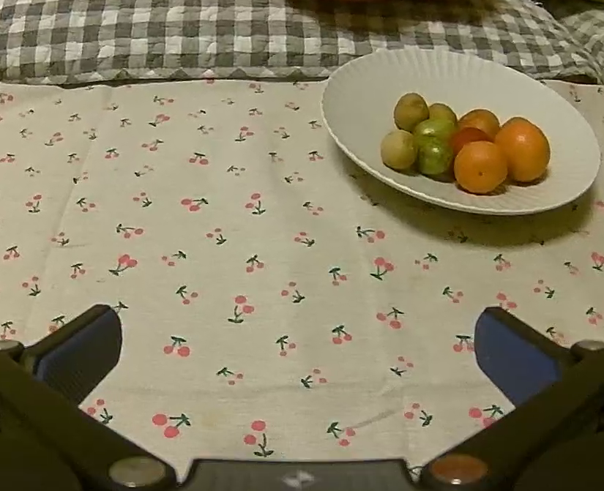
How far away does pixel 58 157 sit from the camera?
1.254 ft

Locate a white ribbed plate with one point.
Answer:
[547, 124]

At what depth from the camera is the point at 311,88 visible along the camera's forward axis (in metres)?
0.468

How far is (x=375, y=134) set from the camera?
0.395 metres

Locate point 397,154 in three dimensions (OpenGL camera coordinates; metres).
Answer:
(0.063, 0.059, -0.351)

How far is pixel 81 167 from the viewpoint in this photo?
1.238 feet

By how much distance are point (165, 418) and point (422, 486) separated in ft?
0.688

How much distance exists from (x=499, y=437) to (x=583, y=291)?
0.939 ft

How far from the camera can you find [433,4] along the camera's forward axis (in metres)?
0.511

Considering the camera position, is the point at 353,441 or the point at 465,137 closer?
the point at 353,441

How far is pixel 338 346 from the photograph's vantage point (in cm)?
28.4

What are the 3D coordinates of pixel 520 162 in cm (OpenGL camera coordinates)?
(14.7, 5.3, -34.5)

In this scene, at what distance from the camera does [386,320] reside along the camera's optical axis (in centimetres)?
30.0

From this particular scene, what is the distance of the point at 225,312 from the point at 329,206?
0.108 m

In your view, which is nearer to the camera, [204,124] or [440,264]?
[440,264]

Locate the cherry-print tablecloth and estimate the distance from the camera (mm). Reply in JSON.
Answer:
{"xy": [173, 219], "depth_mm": 348}

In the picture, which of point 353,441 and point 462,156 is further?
point 462,156

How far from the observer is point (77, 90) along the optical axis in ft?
1.469

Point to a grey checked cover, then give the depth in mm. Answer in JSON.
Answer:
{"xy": [129, 14], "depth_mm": 451}

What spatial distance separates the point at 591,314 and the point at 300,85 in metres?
0.308
